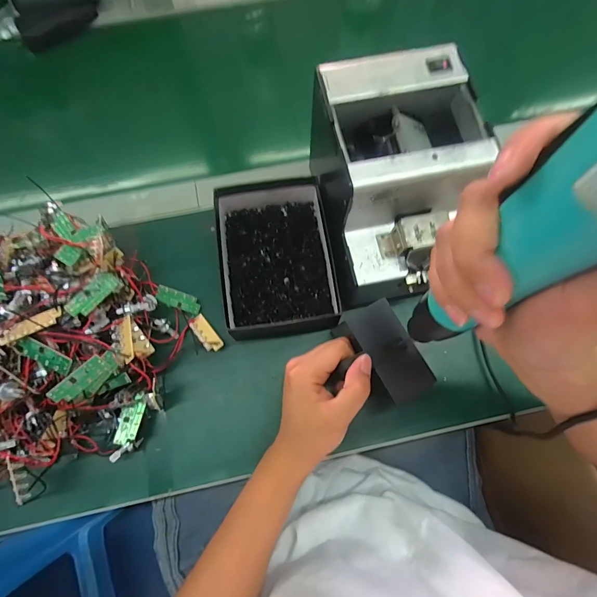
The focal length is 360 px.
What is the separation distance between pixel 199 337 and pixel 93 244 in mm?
134

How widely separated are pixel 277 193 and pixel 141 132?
1.744ft

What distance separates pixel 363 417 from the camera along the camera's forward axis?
14.52 inches

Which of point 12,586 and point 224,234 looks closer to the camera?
point 224,234

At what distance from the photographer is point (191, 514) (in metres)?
0.488

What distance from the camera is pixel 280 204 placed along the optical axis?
42.4 cm

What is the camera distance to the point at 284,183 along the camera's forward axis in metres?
0.400

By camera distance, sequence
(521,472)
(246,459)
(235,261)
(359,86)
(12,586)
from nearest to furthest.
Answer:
(359,86), (246,459), (235,261), (521,472), (12,586)

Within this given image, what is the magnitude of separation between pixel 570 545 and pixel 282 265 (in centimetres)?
47.9

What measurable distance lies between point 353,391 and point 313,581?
0.613 feet

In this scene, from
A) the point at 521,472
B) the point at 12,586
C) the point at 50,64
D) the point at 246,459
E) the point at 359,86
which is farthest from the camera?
the point at 12,586

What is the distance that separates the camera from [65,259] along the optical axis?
33.2cm

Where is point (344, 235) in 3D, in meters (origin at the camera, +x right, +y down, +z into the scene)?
(0.042, -0.058, 0.332)

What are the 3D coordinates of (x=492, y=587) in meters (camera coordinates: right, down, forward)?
(0.131, 0.196, 0.243)

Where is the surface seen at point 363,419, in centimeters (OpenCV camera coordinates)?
(6.6, 12.4, 36.8)

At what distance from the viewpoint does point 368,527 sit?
14.48 inches

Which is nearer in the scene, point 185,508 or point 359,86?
point 359,86

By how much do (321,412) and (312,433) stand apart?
2.0 centimetres

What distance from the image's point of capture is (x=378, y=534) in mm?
356

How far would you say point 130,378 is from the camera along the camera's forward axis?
333mm

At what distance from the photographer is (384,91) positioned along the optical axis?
29.6cm

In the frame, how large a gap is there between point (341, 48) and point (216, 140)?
1.191 ft

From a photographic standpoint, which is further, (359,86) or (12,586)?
(12,586)
